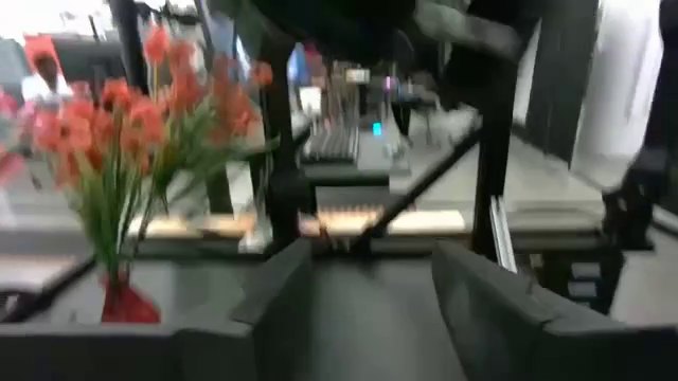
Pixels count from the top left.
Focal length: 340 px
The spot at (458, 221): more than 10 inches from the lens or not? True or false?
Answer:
True
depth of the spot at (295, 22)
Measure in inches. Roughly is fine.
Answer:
5 inches
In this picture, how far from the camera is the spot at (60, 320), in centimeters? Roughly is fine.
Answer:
50 centimeters
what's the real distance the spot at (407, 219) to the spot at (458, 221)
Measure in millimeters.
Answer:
103 millimeters
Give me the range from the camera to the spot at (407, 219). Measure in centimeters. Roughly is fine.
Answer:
72 centimeters
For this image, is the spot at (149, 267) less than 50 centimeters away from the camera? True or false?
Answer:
False
